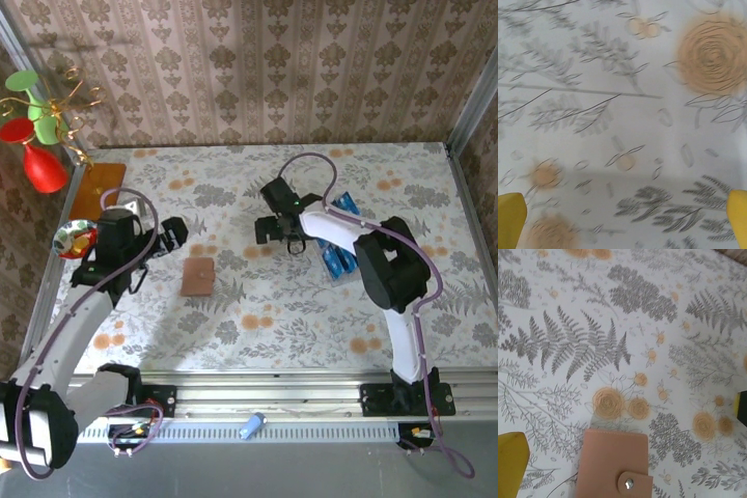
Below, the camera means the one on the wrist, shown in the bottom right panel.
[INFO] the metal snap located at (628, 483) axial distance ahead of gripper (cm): 8.4
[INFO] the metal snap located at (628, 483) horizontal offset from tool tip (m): 0.011 to the left
